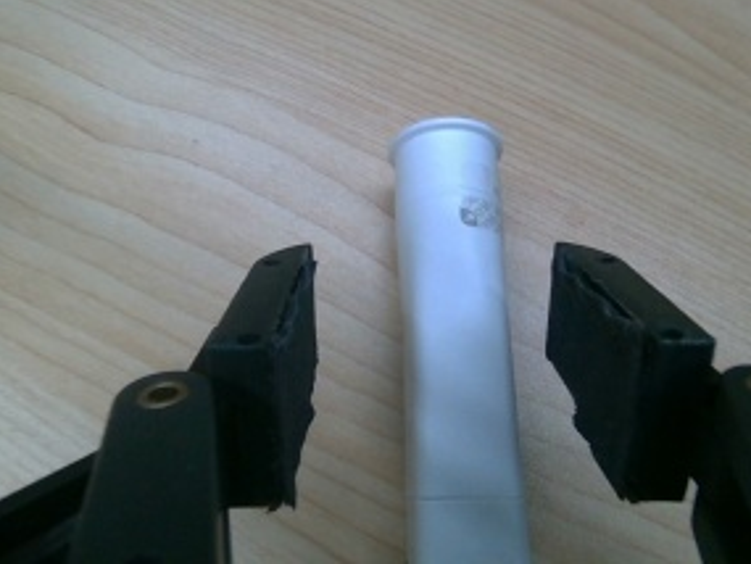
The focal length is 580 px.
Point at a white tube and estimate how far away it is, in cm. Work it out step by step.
Position in the image: (457, 341)
Edges: (406, 343), (506, 339)
Span in pixels = √((506 − 406)² + (343 − 339)²) = 100 px
True span ≈ 2.0 cm
Depth = focal length × true span ÷ span in pixels = 580 × 2.0 ÷ 100 = 11.6 cm
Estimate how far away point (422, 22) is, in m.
0.175
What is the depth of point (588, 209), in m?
0.152
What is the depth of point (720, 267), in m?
0.149
